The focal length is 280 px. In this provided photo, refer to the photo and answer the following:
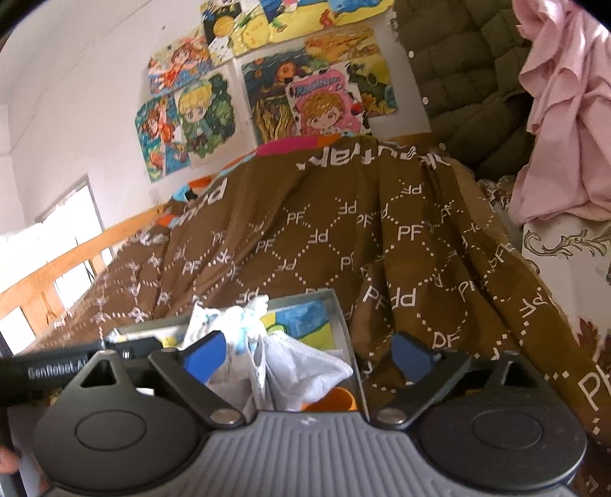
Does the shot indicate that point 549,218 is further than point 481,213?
No

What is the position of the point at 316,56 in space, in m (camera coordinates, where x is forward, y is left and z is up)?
(0.816, -0.027, 0.754)

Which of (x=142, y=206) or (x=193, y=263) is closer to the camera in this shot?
(x=193, y=263)

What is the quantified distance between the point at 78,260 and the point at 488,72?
1.08 m

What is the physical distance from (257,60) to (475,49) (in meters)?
0.78

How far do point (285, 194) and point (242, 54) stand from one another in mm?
777

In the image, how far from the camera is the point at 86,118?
103.6 centimetres

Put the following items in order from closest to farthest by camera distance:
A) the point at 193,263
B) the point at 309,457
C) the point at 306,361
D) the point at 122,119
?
1. the point at 309,457
2. the point at 306,361
3. the point at 193,263
4. the point at 122,119

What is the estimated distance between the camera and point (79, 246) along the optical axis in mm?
575

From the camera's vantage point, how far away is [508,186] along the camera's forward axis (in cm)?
41.5

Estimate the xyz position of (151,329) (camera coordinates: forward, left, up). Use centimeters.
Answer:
(37.4, 24.0, -9.6)

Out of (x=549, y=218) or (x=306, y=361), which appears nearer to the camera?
(x=306, y=361)

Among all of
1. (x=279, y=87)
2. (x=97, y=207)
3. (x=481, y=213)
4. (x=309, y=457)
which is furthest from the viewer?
(x=97, y=207)

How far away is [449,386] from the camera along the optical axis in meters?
0.07

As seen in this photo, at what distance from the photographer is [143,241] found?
0.72 metres

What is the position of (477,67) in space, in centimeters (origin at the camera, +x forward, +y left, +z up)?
(41.6, -36.2, 42.9)

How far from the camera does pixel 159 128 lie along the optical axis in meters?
1.02

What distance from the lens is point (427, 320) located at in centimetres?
25.9

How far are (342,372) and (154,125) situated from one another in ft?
4.24

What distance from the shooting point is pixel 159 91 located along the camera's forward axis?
0.93m

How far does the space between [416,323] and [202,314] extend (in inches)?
10.39

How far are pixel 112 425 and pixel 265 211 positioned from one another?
503 mm

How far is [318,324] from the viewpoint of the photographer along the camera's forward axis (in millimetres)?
343
